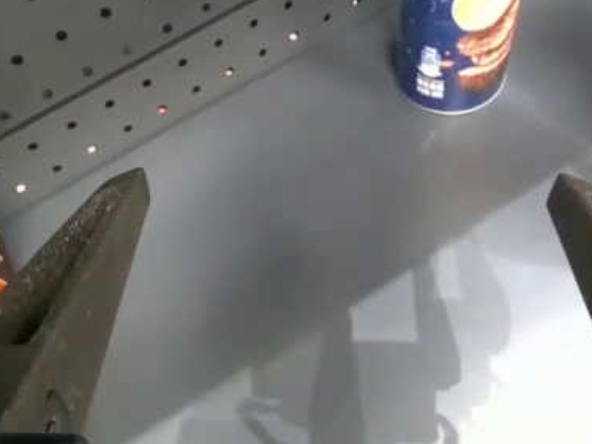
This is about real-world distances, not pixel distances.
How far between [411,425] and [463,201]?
0.119m

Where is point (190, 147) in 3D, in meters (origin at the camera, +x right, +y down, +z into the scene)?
(-0.065, -0.045, 0.326)

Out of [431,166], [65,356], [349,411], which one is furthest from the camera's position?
[431,166]

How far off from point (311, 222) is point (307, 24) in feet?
0.430

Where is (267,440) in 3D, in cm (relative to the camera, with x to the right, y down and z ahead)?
(-1.3, 9.9, 24.0)

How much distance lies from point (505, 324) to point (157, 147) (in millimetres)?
224

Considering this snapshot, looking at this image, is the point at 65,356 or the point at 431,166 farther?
the point at 431,166

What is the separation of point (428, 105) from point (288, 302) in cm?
14.1

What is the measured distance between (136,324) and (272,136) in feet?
0.437

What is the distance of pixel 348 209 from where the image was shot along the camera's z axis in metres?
0.289

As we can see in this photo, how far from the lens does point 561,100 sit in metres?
0.305

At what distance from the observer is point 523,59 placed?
1.060ft

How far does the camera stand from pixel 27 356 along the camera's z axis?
0.249 feet

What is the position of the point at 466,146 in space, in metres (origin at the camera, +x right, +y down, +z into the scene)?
(0.098, -0.043, 0.298)

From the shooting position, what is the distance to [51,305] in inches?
3.33

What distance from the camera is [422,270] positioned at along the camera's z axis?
26.7cm

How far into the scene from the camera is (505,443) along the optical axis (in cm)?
22.5

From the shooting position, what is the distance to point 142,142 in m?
0.333

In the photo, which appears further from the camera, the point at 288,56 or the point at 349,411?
the point at 288,56

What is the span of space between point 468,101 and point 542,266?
0.101m

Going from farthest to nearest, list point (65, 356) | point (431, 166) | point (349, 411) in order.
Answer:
point (431, 166) → point (349, 411) → point (65, 356)

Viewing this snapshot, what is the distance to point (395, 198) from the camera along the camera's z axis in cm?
28.9
